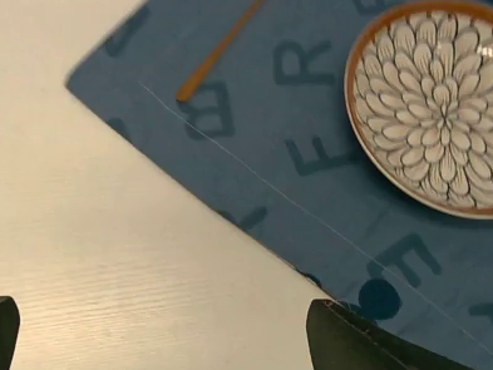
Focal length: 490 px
The blue cloth placemat seen at column 291, row 114 lies ahead of the gripper tips, along the gripper axis, by 11 in.
To line the gripper up with the blue cloth placemat seen at column 291, row 114, it needs to move 4 in right.
